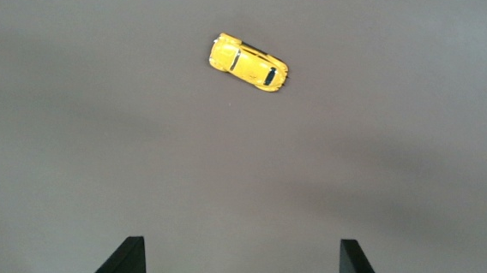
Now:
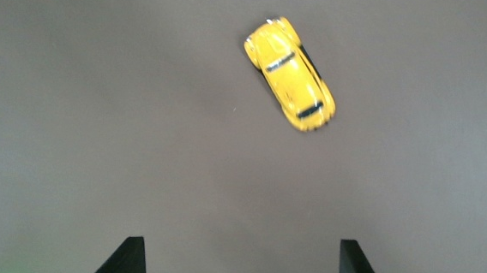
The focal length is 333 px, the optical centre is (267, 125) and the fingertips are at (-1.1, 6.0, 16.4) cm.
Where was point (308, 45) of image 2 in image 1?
[246, 38]
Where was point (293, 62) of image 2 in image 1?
[242, 55]
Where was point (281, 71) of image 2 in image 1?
[238, 65]
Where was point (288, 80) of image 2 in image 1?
[245, 68]
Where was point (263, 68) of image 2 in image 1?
[229, 70]
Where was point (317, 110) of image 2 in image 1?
[275, 73]
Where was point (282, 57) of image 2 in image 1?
[234, 57]
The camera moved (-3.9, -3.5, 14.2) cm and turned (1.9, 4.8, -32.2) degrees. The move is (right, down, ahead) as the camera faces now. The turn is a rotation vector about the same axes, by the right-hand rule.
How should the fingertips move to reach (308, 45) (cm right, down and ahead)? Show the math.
Same point in image 1: (246, 38)
Lens distortion: small
Without the rotation = (246, 38) rotated by (-1.9, -4.8, 32.2) degrees = (266, 44)
Disparity in x = 266 - 308 = -42 px
Pixels from centre = 266 - 267 = -1 px
Depth = (focal length * move right - pixels from centre * move ahead) / disparity = (333 * (-3.9) - (-1) * 14.2) / (-42) = (-1298.7 - (-14.2)) / (-42) = -1284.5 / (-42) = 30.6 cm
Right of the camera = (x - centre x) * depth / focal length = (308 - 267) * 30.6 / 333 = 3.8 cm
Down from the camera = (y - centre y) * depth / focal length = (45 - 125) * 30.6 / 333 = -7.4 cm
Offset = (right, down, depth) - fingertips = (3.8, -7.4, 30.6) - (-1.1, 6.0, 16.4) = (4.9, -13.4, 14.2) cm
Would closing now pinch that exact spot? no
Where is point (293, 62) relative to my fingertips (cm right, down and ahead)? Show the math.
Same point in image 1: (242, 55)
Lens distortion: small
Without the rotation = (242, 55) rotated by (-1.9, -4.8, 32.2) degrees = (254, 55)
Disparity in x = 254 - 293 = -39 px
Pixels from centre = 254 - 267 = -13 px
Depth = (focal length * move right - pixels from centre * move ahead) / disparity = (333 * (-3.9) - (-13) * 14.2) / (-39) = (-1298.7 - (-184.6)) / (-39) = -1114.1 / (-39) = 28.6 cm
Right of the camera = (x - centre x) * depth / focal length = (293 - 267) * 28.6 / 333 = 2.2 cm
Down from the camera = (y - centre y) * depth / focal length = (62 - 125) * 28.6 / 333 = -5.4 cm
Offset = (right, down, depth) - fingertips = (2.2, -5.4, 28.6) - (-1.1, 6.0, 16.4) = (3.3, -11.4, 12.2) cm
Would closing now pinch that exact spot? no
